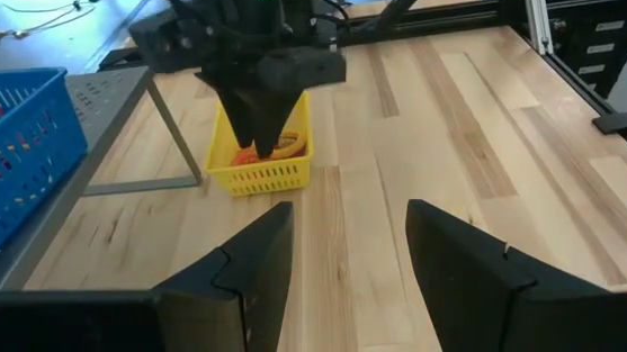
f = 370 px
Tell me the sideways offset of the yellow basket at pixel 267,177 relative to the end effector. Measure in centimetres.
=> About 6.9 cm left, I think.
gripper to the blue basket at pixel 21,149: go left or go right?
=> Left for the blue basket at pixel 21,149.
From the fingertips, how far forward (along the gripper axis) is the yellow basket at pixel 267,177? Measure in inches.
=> Something like 10.3 in.
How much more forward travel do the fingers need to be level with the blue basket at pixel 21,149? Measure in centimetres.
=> 9.3 cm from the fingertips.
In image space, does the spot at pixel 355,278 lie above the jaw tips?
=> No.
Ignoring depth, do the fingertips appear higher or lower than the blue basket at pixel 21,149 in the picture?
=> In the picture, the fingertips appear lower than the blue basket at pixel 21,149.
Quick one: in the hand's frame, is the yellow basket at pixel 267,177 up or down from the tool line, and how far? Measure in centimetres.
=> Move 10.2 cm down.
